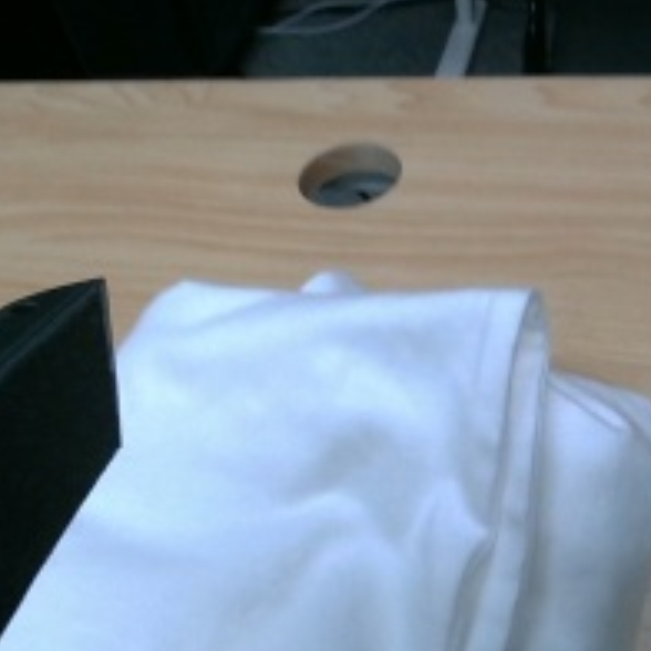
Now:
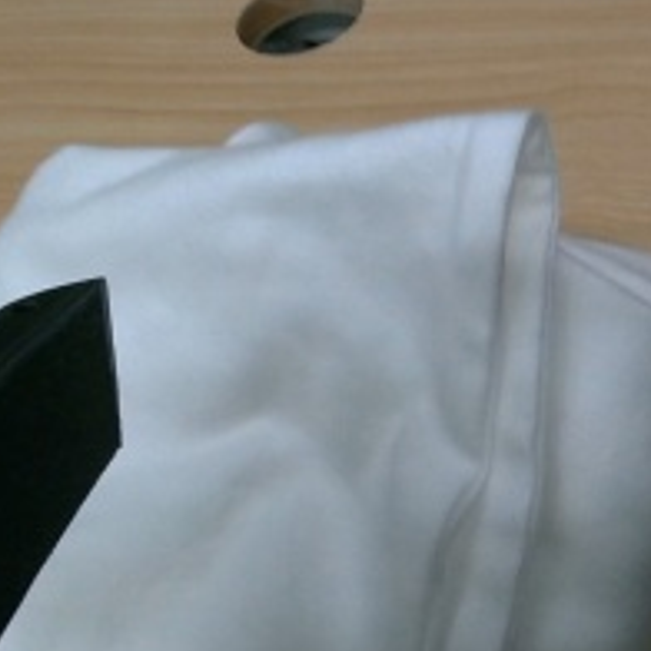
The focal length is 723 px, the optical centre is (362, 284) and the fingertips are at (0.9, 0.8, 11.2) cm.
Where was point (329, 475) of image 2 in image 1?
[380, 537]
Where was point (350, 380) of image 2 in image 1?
[399, 467]
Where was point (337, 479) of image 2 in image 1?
[385, 540]
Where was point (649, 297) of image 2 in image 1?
[611, 420]
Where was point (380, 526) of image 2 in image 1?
[417, 574]
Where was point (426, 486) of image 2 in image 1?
[452, 544]
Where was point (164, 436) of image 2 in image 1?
[258, 505]
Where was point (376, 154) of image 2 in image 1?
[424, 311]
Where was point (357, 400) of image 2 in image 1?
[403, 482]
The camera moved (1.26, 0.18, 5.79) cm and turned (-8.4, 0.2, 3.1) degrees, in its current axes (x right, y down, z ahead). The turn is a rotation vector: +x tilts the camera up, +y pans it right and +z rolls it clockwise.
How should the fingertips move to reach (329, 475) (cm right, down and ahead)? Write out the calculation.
In image 1: (380, 537)
Lens distortion: small
Without the rotation = (380, 537) rotated by (8.4, -0.2, -3.1) degrees = (387, 422)
Shift in x = 387 - 329 = 58 px
Pixels from centre = 387 - 362 = 25 px
Depth = (focal length · move right - pixels from centre · move ahead) / shift = (723 · 1.26 - 25 · 5.79) / 58 = (910.98 - 144.75) / 58 = 766.23 / 58 = 13.2 cm
Right of the camera = (x - centre x) · depth / focal length = (329 - 362) · 13.2 / 723 = -0.6 cm
Down from the camera = (y - centre y) · depth / focal length = (475 - 284) · 13.2 / 723 = 3.5 cm
Offset = (right, down, depth) - fingertips = (-0.6, 3.5, 13.2) - (0.9, 0.8, 11.2) = (-1.5, 2.7, 2.0) cm
Is that point where the fingertips would close? no
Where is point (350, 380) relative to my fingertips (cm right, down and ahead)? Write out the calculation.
In image 1: (399, 467)
Lens distortion: small
Without the rotation = (399, 467) rotated by (8.4, -0.2, -3.1) degrees = (402, 355)
Shift in x = 402 - 350 = 52 px
Pixels from centre = 402 - 362 = 40 px
Depth = (focal length · move right - pixels from centre · move ahead) / shift = (723 · 1.26 - 40 · 5.79) / 52 = (910.98 - 231.6) / 52 = 679.38 / 52 = 13.1 cm
Right of the camera = (x - centre x) · depth / focal length = (350 - 362) · 13.1 / 723 = -0.2 cm
Down from the camera = (y - centre y) · depth / focal length = (380 - 284) · 13.1 / 723 = 1.7 cm
Offset = (right, down, depth) - fingertips = (-0.2, 1.7, 13.1) - (0.9, 0.8, 11.2) = (-1.1, 0.9, 1.9) cm
Is that point where the fingertips would close? no
